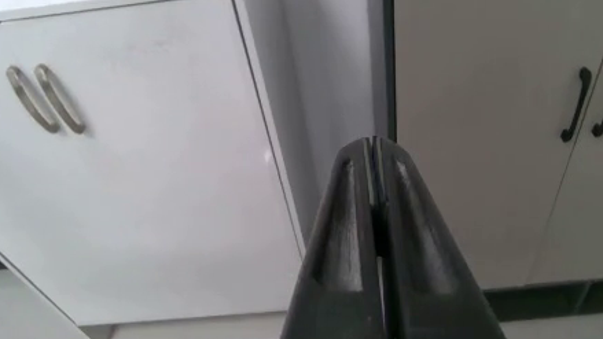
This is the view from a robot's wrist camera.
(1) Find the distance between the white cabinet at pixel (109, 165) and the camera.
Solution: 709 mm
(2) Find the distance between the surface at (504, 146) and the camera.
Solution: 684 mm
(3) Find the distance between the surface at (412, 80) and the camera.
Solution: 602 mm
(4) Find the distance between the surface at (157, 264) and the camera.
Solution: 889 mm
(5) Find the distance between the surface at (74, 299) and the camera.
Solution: 969 mm
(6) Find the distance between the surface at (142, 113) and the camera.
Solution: 641 mm
